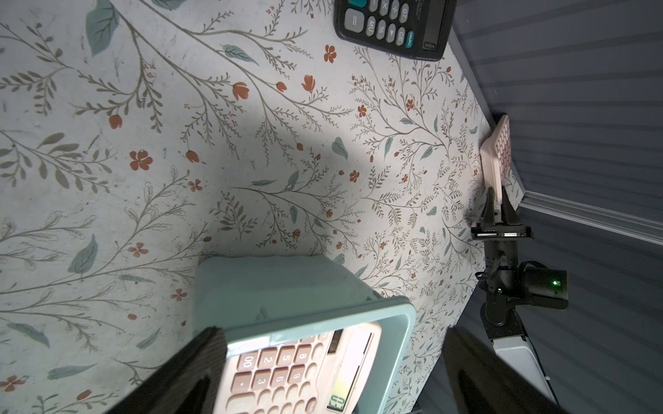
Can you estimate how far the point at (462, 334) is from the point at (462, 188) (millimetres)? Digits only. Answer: 470
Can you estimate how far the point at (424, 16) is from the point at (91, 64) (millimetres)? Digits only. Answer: 328
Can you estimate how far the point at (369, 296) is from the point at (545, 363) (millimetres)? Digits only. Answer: 702
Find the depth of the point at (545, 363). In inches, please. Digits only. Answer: 23.5
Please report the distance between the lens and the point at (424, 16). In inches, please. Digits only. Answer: 10.9
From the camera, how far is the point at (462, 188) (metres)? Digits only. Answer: 0.490
